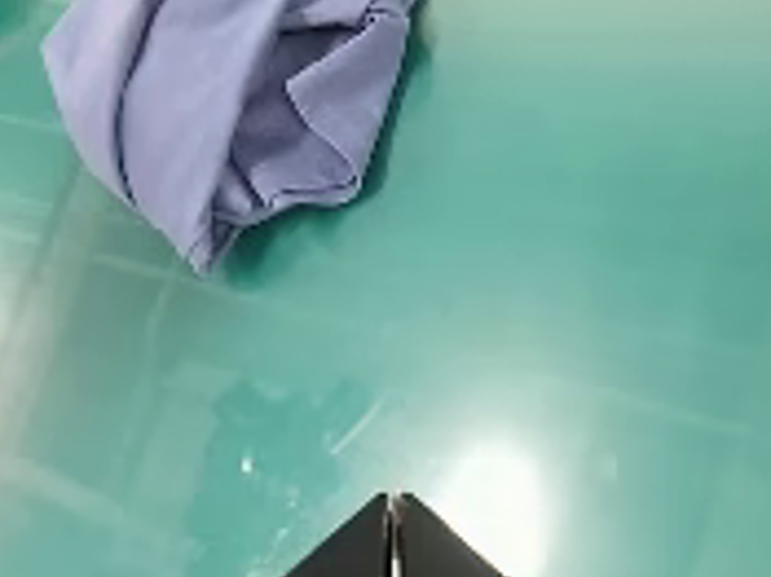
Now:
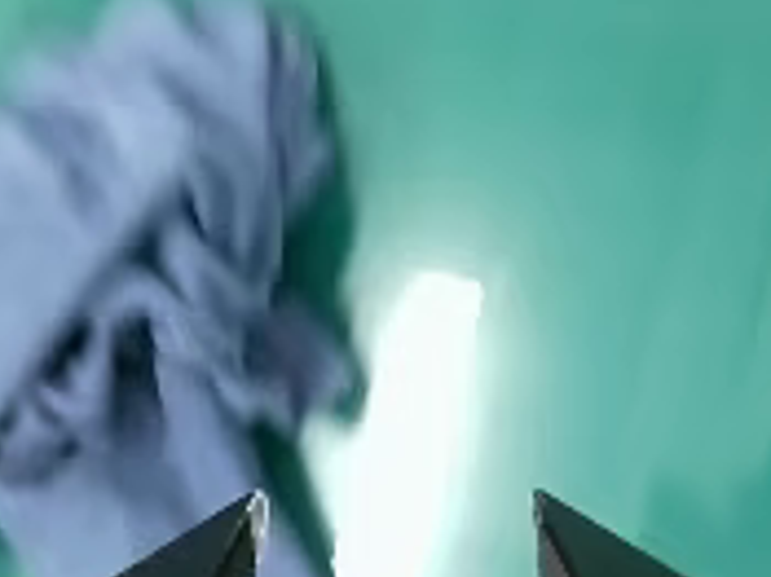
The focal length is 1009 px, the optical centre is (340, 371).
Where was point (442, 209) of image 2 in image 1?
[550, 413]
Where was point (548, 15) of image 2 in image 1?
[645, 263]
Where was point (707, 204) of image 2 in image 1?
out of view
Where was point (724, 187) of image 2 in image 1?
out of view
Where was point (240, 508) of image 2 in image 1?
on the gripper
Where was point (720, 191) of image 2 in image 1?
out of view
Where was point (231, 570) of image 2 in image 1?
on the gripper
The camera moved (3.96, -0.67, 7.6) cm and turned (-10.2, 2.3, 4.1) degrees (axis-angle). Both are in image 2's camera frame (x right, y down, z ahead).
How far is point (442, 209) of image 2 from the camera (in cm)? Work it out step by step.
Match in image 1: (550, 413)
Lens distortion: small
Corrected for the turn = (550, 413) rotated by (10.2, -2.3, -4.1) degrees = (506, 219)
Shift in x = 506 - 442 = 64 px
Pixels from centre = 506 - 340 = 166 px
Depth = (focal length * move right - pixels from centre * move ahead) / shift = (1009 * 3.96 - 166 * 7.6) / 64 = (3995.64 - 1261.6) / 64 = 2734.04 / 64 = 42.7 cm
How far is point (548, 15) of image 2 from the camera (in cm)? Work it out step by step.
Match in image 1: (645, 263)
Lens distortion: small
Corrected for the turn = (645, 263) rotated by (10.2, -2.3, -4.1) degrees = (597, 57)
Shift in x = 597 - 548 = 49 px
Pixels from centre = 597 - 340 = 257 px
Depth = (focal length * move right - pixels from centre * move ahead) / shift = (1009 * 3.96 - 257 * 7.6) / 49 = (3995.64 - 1953.2) / 49 = 2042.44 / 49 = 41.7 cm
